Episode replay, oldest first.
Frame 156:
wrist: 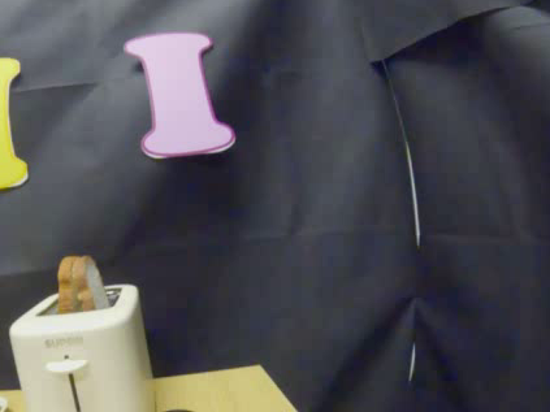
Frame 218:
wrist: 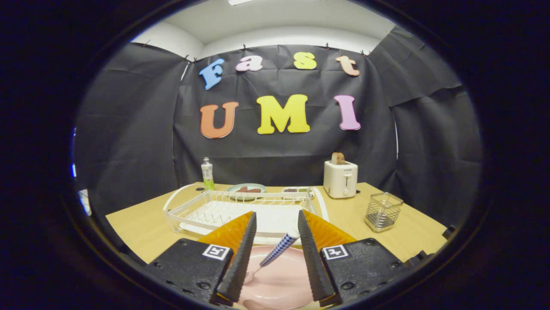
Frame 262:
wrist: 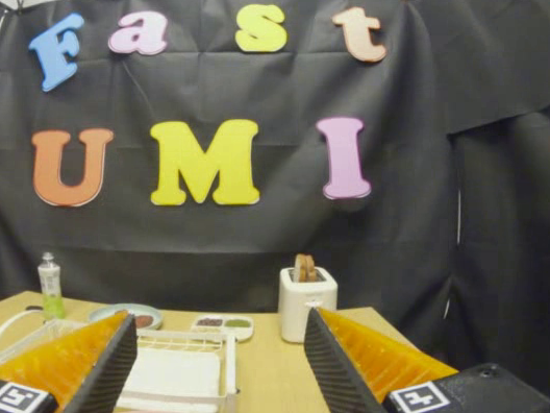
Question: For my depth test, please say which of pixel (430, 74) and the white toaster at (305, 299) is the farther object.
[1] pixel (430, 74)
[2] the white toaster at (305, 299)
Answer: [1]

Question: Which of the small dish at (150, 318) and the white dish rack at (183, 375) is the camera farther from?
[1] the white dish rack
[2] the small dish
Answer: [2]

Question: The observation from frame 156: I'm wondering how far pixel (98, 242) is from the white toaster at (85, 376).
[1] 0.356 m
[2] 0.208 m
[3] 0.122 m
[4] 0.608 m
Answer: [1]

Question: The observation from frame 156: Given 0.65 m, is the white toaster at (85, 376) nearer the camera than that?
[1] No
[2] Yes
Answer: [2]

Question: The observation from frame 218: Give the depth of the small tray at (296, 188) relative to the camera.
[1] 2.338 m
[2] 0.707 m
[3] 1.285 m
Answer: [2]

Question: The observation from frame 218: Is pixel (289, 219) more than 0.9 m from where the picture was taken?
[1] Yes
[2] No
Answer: [2]

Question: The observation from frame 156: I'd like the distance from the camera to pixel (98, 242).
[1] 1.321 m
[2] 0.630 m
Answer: [2]

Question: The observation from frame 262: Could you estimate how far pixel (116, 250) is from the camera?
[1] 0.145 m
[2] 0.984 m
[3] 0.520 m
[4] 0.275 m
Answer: [2]

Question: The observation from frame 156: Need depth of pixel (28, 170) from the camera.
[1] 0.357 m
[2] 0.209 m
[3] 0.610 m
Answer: [3]

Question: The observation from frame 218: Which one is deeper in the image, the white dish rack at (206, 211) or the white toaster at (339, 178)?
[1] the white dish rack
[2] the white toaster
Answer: [2]

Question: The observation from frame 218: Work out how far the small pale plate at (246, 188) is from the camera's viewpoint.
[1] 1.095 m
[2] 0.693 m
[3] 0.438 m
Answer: [2]

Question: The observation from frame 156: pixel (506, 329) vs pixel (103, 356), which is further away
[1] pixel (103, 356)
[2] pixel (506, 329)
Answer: [2]

